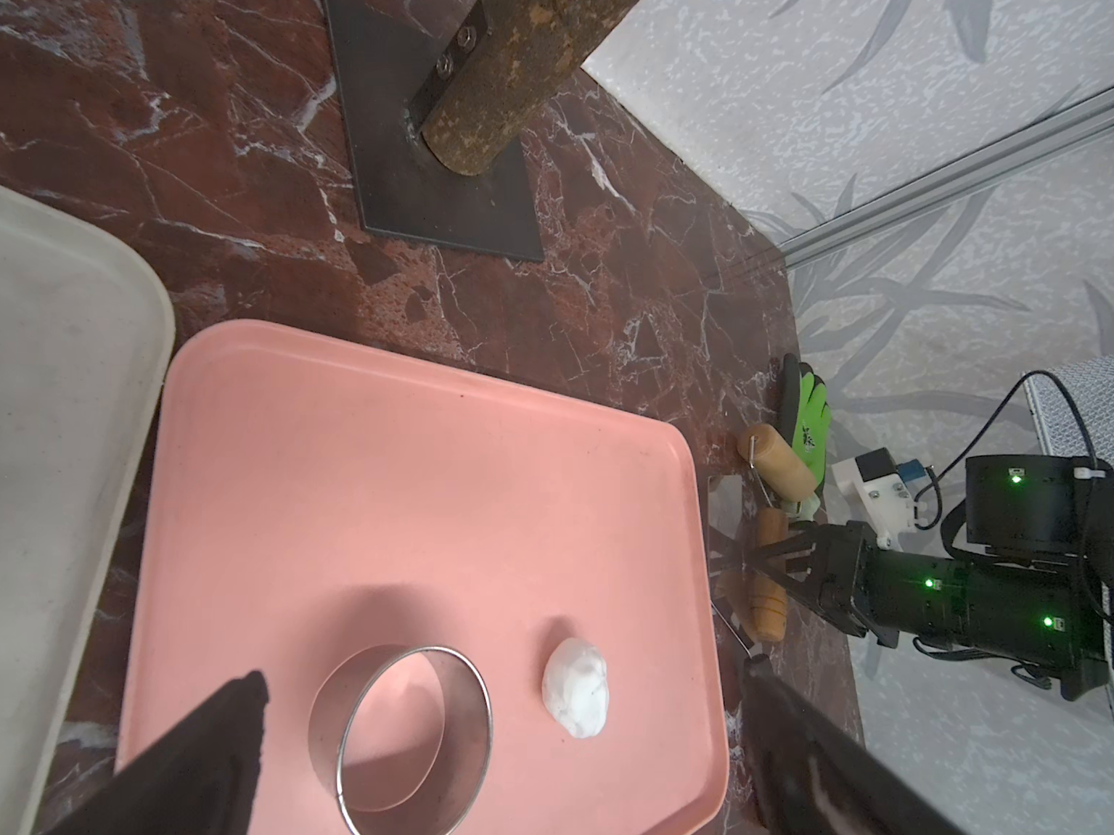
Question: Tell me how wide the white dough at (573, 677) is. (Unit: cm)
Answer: 3.6

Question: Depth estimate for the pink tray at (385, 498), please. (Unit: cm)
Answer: 24.2

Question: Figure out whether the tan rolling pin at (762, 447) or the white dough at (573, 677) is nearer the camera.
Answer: white dough

